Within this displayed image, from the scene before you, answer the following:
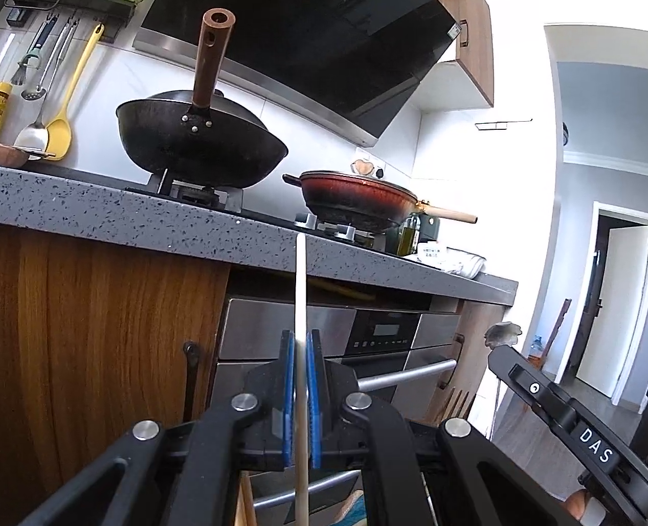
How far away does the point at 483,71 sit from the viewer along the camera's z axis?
100.6 cm

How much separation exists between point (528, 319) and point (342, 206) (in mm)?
791

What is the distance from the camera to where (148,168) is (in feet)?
1.611

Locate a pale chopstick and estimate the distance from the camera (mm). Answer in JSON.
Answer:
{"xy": [300, 298], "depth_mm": 147}

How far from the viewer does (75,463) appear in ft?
0.724

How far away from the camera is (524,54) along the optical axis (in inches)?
37.36

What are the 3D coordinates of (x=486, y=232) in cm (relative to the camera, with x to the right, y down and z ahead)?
(63.3, -11.8, 110.4)

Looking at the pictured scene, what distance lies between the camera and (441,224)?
1.264 metres

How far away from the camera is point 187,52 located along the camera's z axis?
64.9 cm

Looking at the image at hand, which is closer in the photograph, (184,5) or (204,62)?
(204,62)

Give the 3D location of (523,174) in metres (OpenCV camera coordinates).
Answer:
(0.770, -0.334, 0.996)

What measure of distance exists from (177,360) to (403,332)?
40.3 cm

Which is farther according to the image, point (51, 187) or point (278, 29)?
point (278, 29)

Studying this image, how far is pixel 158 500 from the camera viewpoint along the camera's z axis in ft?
0.158

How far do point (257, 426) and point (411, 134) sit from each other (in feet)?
4.975

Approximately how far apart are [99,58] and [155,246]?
0.745 meters

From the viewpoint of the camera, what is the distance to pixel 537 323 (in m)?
1.042

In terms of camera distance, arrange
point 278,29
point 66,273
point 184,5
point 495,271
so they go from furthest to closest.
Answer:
point 495,271, point 278,29, point 184,5, point 66,273
